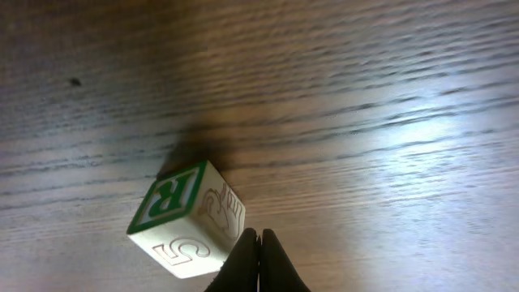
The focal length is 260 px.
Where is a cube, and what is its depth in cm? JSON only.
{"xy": [186, 225], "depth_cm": 8.7}
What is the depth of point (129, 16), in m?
0.080
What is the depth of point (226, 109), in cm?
9.6
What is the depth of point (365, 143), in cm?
10.1
